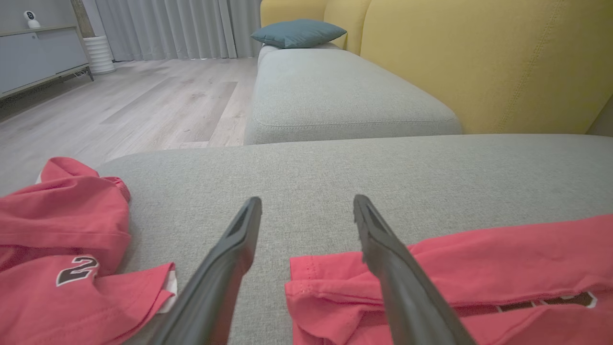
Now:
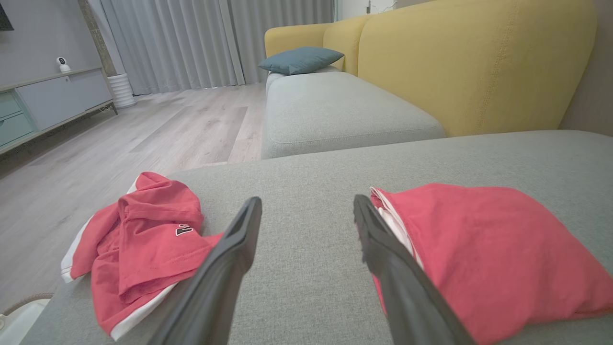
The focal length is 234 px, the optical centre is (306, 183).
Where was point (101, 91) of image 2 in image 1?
[75, 53]
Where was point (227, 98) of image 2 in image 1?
[216, 71]
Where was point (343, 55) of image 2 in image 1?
[345, 32]
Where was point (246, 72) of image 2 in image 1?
[238, 45]
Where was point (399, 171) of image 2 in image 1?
[425, 177]
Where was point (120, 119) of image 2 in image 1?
[96, 86]
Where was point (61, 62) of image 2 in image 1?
[29, 17]
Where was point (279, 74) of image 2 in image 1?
[274, 46]
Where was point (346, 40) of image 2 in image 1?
[350, 15]
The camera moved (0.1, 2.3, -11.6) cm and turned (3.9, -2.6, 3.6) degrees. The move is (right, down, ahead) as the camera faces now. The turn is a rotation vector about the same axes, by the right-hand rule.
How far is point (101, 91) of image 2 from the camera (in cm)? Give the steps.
Match in image 1: (75, 53)
Lens distortion: too large to triangulate
Depth by eye ≈ 235.1 cm
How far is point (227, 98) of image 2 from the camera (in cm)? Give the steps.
Match in image 1: (216, 71)
Lens distortion: small
With the camera's turn undone = (216, 71) rotated by (-3.9, 2.6, -3.6) degrees = (224, 97)
Shift in x = 224 - 227 = -3 px, too small to triangulate
Depth by eye ≈ 279.7 cm
